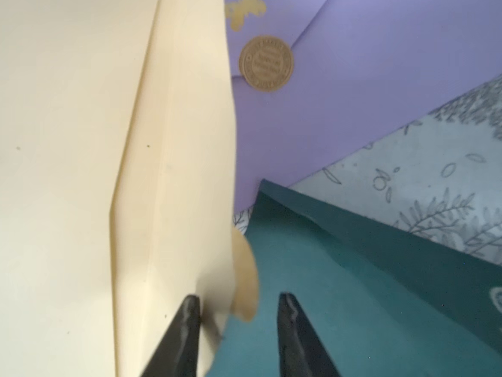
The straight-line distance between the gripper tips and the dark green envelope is 10.1 centimeters.
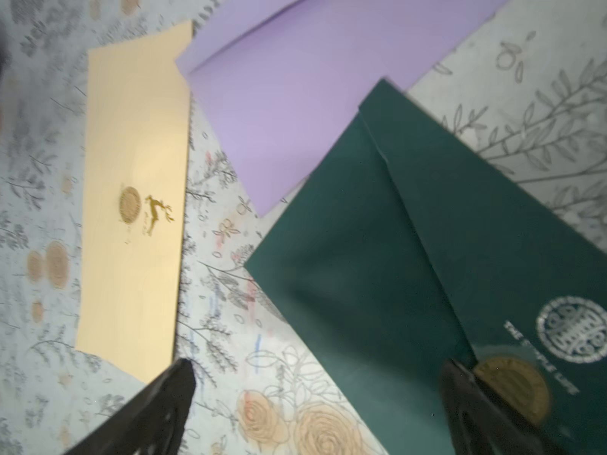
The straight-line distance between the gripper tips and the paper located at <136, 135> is 18.7 centimeters.
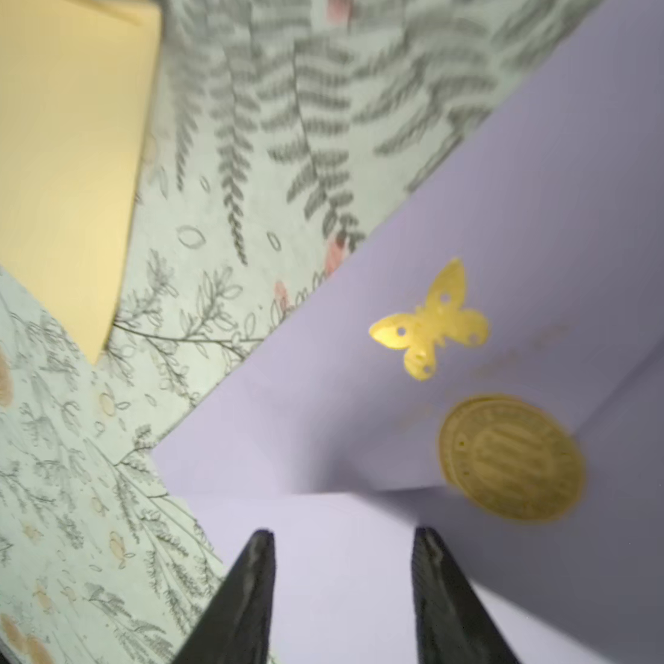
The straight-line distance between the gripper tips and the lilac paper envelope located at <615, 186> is 8.8 centimeters.
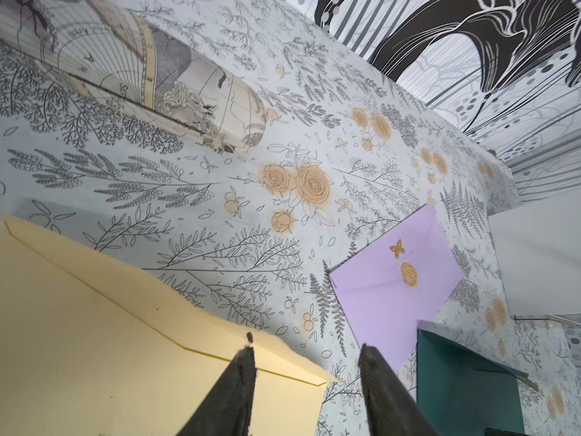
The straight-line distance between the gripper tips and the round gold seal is 23.0 centimeters.
